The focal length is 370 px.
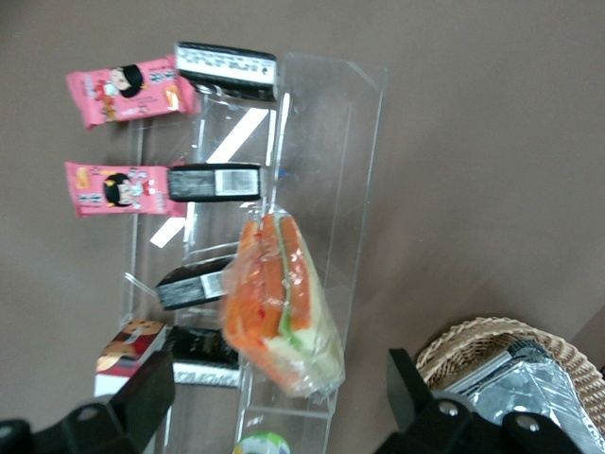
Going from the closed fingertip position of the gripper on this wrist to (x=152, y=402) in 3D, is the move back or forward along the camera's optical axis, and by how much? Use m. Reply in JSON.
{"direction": "back", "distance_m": 0.036}

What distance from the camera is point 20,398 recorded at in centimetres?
46.5

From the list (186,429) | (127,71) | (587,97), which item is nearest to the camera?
(127,71)

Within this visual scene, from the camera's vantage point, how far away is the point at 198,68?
272 millimetres

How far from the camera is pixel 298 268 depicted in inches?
8.66

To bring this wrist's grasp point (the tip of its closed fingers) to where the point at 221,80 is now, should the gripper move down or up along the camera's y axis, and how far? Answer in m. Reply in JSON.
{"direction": "up", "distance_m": 0.165}

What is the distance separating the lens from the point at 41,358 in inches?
18.00

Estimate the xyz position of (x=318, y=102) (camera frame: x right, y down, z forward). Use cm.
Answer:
(1.3, -14.3, 41.7)

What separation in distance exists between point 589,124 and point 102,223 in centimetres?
59.1

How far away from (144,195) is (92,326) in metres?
0.210

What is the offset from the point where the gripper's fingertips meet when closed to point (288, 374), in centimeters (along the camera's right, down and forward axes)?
(-0.2, 4.2, 8.1)

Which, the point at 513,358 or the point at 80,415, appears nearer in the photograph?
the point at 80,415

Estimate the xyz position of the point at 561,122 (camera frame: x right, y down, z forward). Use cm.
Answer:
(30.0, -12.4, 42.6)

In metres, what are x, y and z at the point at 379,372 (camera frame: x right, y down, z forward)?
(0.095, 0.188, 0.472)

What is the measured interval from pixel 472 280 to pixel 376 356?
0.506 ft

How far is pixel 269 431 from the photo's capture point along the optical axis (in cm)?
31.9

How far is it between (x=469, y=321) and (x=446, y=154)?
21.3cm

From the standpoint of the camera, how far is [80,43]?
399 mm

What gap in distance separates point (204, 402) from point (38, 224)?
0.300 m

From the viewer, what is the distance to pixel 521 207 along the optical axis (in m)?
0.441

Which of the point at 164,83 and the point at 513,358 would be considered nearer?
the point at 164,83

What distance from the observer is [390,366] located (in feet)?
0.426

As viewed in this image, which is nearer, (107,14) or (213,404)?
(107,14)

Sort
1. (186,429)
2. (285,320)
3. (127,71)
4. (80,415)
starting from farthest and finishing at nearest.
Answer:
1. (186,429)
2. (127,71)
3. (285,320)
4. (80,415)

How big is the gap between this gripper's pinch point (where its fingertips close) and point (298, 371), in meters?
0.089

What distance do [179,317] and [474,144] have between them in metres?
0.412

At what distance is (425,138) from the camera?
0.426 meters
